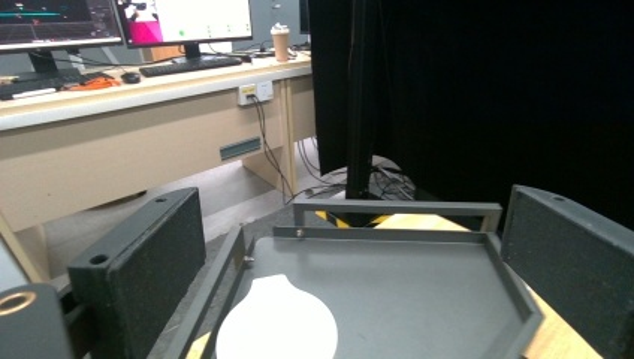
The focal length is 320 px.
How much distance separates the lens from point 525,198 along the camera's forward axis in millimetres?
90

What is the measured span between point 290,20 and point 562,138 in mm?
4079

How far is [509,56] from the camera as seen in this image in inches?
38.27

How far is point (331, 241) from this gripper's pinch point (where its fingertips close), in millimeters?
295

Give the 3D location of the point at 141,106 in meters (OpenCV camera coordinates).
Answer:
(-0.678, -0.281, 1.251)

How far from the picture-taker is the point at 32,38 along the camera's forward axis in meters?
1.275

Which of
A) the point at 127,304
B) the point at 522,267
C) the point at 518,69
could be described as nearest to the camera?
the point at 127,304

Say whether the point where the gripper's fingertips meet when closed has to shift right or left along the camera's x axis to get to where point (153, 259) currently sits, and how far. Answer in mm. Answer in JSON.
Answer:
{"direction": "left", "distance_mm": 46}

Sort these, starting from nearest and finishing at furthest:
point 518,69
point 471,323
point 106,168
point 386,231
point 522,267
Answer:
point 522,267
point 471,323
point 386,231
point 518,69
point 106,168

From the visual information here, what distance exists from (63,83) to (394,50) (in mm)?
1308

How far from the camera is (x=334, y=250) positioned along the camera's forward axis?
384mm

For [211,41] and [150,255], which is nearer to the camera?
[150,255]

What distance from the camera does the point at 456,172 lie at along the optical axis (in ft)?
4.219

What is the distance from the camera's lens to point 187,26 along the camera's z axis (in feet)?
5.125

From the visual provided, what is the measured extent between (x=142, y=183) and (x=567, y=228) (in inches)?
60.31

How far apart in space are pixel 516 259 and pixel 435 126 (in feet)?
4.289

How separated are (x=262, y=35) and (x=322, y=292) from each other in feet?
14.352

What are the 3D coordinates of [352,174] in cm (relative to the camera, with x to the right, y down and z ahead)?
(17.9, -2.5, 161.0)

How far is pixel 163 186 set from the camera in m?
2.163

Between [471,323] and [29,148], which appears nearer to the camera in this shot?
[471,323]

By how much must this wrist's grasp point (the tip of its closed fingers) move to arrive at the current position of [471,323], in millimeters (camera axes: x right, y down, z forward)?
(131, 125, 180)

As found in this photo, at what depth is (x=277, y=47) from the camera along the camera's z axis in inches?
61.45

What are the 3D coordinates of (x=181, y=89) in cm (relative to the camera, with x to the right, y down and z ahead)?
(-53.2, -35.7, 127.8)

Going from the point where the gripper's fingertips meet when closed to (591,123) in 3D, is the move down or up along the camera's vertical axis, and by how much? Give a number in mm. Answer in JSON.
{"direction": "up", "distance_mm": 152}

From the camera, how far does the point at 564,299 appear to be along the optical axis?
0.079 metres

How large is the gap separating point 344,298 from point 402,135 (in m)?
1.273

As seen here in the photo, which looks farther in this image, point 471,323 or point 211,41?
point 211,41
